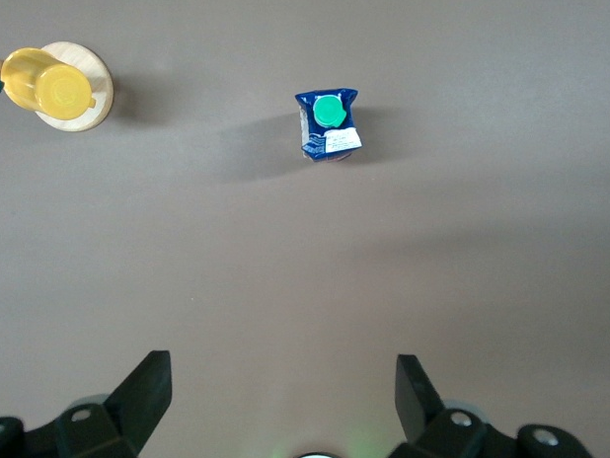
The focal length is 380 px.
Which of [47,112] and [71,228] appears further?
[71,228]

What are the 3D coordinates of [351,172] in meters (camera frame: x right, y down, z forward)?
(0.075, -0.090, 0.610)

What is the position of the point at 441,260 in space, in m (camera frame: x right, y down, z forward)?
(0.228, 0.052, 0.634)

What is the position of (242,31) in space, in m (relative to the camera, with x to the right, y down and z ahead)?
(-0.094, -0.297, 0.573)

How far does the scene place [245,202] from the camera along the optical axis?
0.622 meters

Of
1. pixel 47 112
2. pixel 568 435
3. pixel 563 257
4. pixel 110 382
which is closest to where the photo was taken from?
pixel 568 435

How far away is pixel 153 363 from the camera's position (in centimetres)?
13.8

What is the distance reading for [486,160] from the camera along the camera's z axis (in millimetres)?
601

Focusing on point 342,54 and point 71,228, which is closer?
point 342,54

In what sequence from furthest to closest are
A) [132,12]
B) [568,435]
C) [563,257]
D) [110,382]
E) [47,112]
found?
[110,382] → [563,257] → [132,12] → [47,112] → [568,435]

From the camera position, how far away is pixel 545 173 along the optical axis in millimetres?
603

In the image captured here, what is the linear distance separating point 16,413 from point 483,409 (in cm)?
85.8

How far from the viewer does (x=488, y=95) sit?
0.583 meters

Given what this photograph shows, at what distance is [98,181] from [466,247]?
2.008 ft

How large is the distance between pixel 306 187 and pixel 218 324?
28.2 cm

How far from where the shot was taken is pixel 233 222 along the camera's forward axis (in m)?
0.629

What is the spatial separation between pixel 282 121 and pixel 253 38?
0.426 feet

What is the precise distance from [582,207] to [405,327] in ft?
1.141

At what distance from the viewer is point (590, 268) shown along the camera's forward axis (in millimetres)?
632

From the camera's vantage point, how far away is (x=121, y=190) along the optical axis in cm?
62.2

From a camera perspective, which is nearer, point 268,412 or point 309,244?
point 309,244

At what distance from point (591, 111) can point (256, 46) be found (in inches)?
20.69

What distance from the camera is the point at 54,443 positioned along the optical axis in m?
0.099
